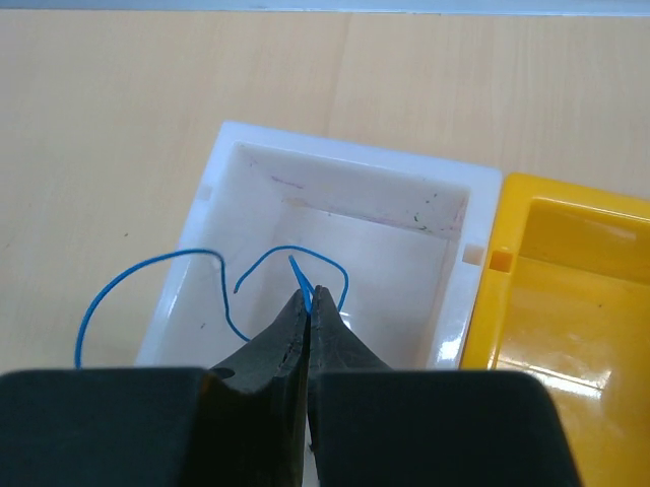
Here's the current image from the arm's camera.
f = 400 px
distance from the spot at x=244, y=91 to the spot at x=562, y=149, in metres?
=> 0.199 metres
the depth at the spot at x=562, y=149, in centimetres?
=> It's roughly 22.0 centimetres from the lens.
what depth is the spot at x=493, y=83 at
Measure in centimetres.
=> I'd say 23.7 centimetres.
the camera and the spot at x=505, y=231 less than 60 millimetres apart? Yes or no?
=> No.
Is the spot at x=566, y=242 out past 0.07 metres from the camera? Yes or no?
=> Yes.
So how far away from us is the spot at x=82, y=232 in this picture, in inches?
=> Its depth is about 10.5 inches.
